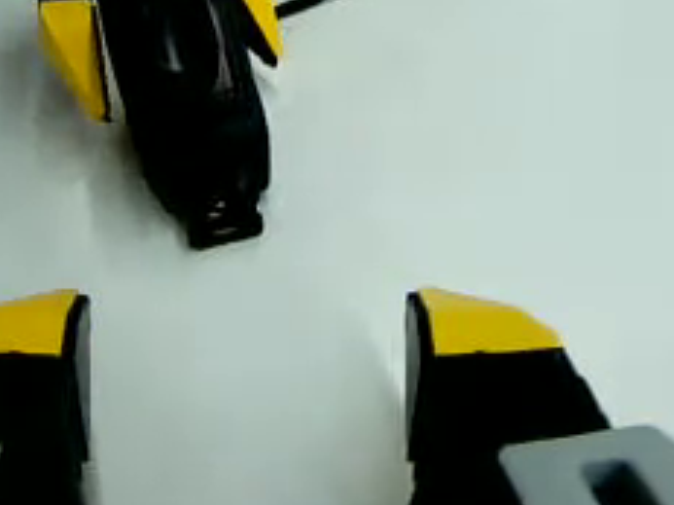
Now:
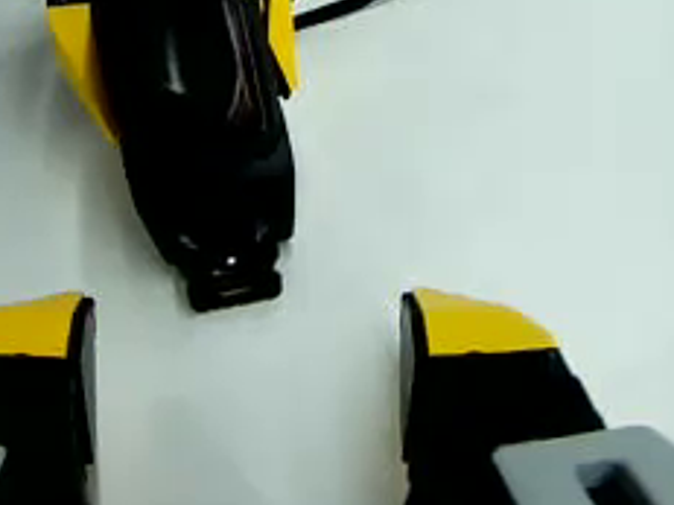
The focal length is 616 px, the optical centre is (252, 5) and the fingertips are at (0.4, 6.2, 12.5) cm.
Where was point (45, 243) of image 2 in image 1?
[44, 238]
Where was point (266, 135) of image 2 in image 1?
[243, 105]
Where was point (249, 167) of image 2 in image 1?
[225, 127]
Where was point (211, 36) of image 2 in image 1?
[199, 26]
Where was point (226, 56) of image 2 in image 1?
[210, 42]
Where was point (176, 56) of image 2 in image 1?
[173, 41]
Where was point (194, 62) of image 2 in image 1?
[186, 46]
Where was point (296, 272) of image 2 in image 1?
[278, 231]
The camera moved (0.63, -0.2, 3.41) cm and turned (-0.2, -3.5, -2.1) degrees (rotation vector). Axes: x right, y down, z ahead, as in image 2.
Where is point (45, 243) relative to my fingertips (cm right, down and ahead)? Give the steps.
Same point in image 1: (44, 238)
Lens distortion: too large to triangulate
Depth by eye ~ 17.5 cm
Right of the camera ~ -6.5 cm
Down from the camera ~ 7.5 cm
From the fingertips = (right, down, depth) - fingertips = (-6.5, 7.5, 17.5) - (0.4, 6.2, 12.5) = (-6.9, 1.3, 5.0) cm
Between the fingers? no
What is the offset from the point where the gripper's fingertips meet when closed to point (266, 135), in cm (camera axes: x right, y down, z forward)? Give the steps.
Same point in image 1: (243, 105)
Lens distortion: small
With the camera's turn undone = (243, 105) rotated by (0.2, 3.5, 2.1) degrees = (277, 103)
Disparity in y = 103 - 135 = -32 px
Pixels from centre = 103 - 5 = 98 px
Depth = (focal length * move down - pixels from centre * move ahead) / disparity = (616 * (-0.2) - 98 * 3.41) / (-32) = (-123.2 - 334.18) / (-32) = -457.38 / (-32) = 14.3 cm
Right of the camera = (x - centre x) * depth / focal length = (266 - 252) * 14.3 / 616 = 0.3 cm
Down from the camera = (y - centre y) * depth / focal length = (135 - 5) * 14.3 / 616 = 3.0 cm
From the fingertips = (right, down, depth) - fingertips = (0.3, 3.0, 14.3) - (0.4, 6.2, 12.5) = (-0.1, -3.2, 1.8) cm
Between the fingers? no
